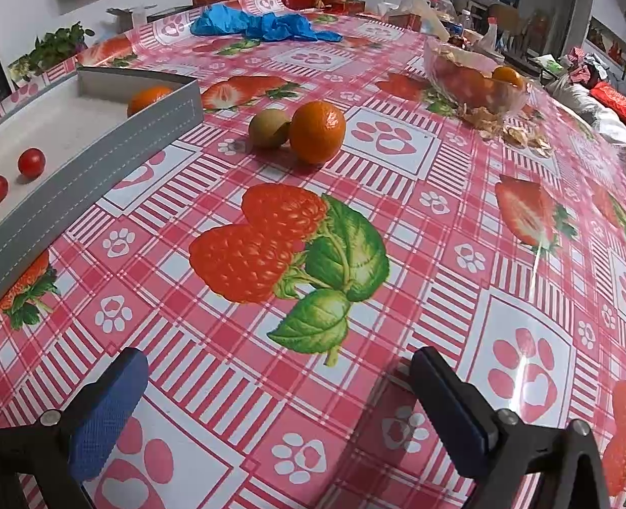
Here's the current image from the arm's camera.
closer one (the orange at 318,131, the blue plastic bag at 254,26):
The orange
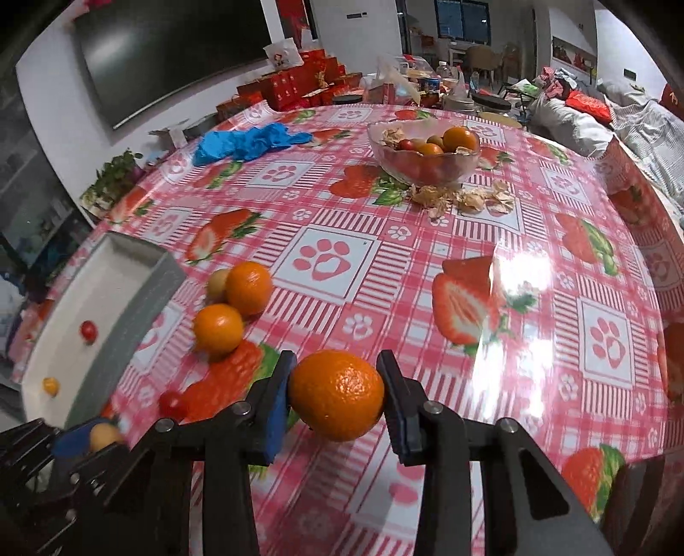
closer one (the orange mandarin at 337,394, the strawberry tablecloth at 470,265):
The orange mandarin
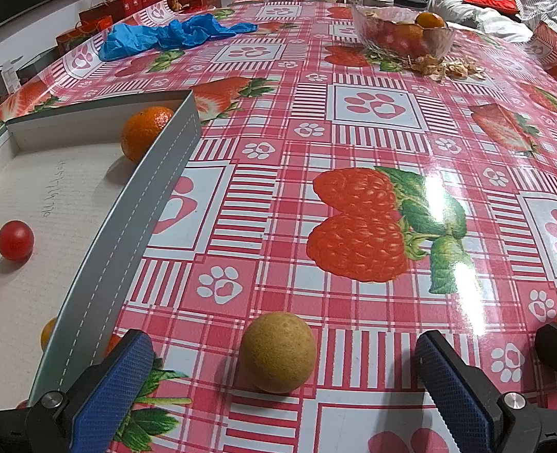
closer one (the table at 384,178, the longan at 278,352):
The longan
